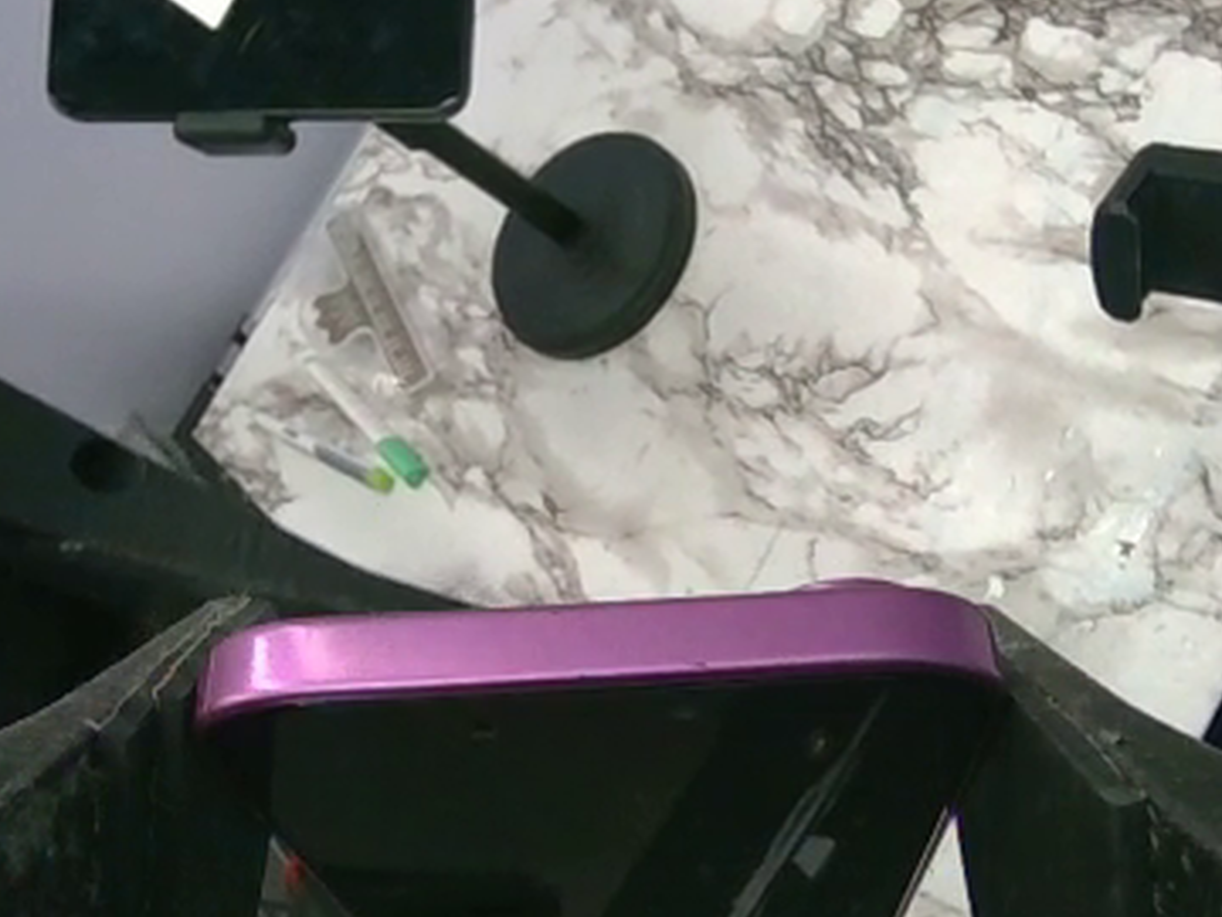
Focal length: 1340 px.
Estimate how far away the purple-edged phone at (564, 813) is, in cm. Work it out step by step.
Real size ≈ 6.7 cm
Edge pixels: (280, 832), (961, 787)
Apparent size = √((961 - 280)² + (832 - 787)²) = 682 px
Depth = focal length · real size / apparent size = 1340 · 6.7 / 682 = 13.2 cm
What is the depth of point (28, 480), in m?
0.179
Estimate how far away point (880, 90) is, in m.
0.560
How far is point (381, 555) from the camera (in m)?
0.654
